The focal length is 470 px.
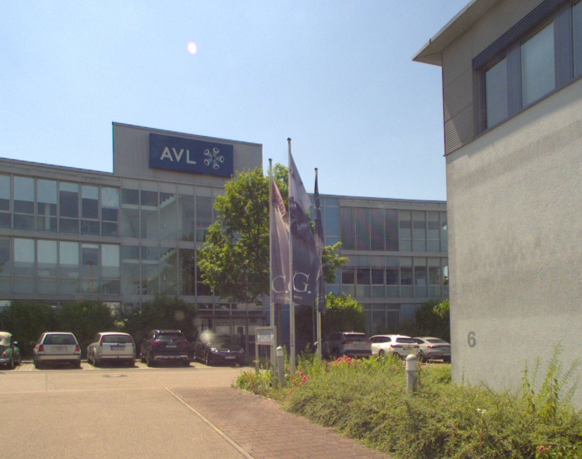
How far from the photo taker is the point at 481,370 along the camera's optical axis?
10982 millimetres

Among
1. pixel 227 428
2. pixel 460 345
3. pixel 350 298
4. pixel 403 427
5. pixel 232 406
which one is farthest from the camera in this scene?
pixel 350 298

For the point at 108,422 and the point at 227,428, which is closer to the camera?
the point at 227,428

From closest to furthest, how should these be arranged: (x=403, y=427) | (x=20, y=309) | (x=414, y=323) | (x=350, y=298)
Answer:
(x=403, y=427), (x=20, y=309), (x=414, y=323), (x=350, y=298)

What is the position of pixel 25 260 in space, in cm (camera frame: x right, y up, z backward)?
(-1549, -182, -2730)

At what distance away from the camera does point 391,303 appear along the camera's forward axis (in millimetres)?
35581

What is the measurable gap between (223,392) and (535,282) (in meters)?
7.67

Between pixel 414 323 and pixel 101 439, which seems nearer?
pixel 101 439

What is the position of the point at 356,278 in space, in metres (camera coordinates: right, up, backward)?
(4.91, -3.75, -35.35)

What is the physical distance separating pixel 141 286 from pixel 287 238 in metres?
19.1

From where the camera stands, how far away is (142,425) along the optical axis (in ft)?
23.3

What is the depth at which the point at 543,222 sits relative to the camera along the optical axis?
9919mm

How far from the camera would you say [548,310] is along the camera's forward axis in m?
9.45

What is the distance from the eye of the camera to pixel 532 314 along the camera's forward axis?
9835 mm

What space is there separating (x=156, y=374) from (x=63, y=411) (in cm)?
851

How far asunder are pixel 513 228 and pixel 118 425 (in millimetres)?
9066

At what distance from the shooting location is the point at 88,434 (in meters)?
6.45

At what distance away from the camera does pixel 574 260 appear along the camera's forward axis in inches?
359

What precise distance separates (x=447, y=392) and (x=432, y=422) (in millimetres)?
933

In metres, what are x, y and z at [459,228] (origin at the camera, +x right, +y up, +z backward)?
(4.32, -0.02, -12.37)

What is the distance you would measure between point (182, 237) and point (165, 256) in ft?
12.5

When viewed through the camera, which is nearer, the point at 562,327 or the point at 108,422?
the point at 108,422

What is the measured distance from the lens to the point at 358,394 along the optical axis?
7.34 metres
